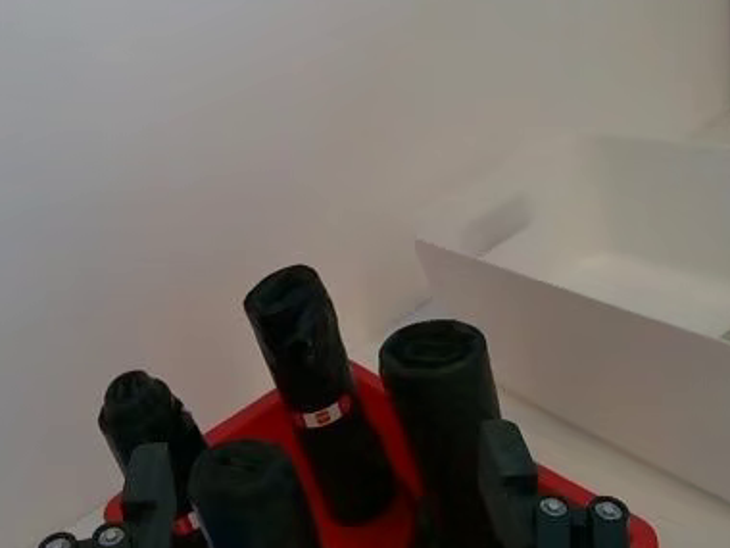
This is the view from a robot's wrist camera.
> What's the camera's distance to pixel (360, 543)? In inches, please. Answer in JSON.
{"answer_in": 17.9}
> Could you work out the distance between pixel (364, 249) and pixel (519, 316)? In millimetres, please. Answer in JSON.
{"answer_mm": 178}
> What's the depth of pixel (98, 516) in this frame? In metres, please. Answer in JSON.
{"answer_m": 0.533}
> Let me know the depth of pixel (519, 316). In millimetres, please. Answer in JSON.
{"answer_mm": 477}
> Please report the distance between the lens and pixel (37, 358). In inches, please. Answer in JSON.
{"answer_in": 18.9}
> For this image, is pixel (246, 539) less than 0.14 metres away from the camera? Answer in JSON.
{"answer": false}
